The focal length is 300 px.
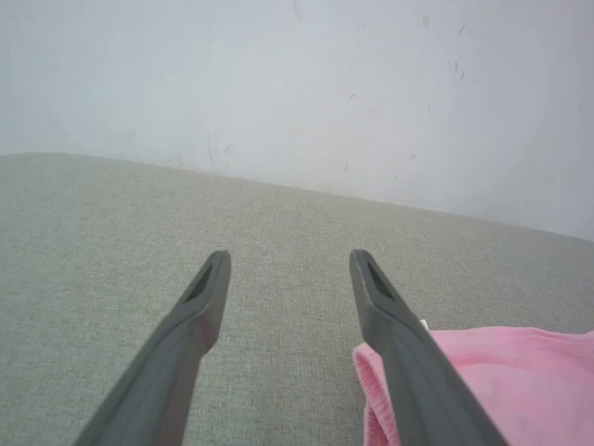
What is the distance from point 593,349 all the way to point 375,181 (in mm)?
433

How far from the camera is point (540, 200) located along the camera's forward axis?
0.666m

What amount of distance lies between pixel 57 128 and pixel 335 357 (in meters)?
0.624

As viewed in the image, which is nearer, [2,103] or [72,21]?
[72,21]

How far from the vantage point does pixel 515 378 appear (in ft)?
0.708

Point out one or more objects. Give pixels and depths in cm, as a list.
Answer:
- garment (551, 384): 21.7 cm

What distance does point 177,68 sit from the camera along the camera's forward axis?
0.494 meters

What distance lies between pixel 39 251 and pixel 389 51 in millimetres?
528

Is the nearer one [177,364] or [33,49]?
[177,364]

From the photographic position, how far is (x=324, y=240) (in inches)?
12.95

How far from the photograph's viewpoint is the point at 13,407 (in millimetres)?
162

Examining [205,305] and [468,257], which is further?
[468,257]

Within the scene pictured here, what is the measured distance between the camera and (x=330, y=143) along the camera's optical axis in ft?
1.891

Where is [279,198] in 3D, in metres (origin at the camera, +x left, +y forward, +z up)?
(0.023, 0.402, 0.032)

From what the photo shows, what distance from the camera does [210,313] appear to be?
80 millimetres

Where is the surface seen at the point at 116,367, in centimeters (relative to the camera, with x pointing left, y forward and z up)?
(10.9, 18.6, -8.7)

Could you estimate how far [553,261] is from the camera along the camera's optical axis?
40.4 cm

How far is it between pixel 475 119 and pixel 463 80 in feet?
0.268
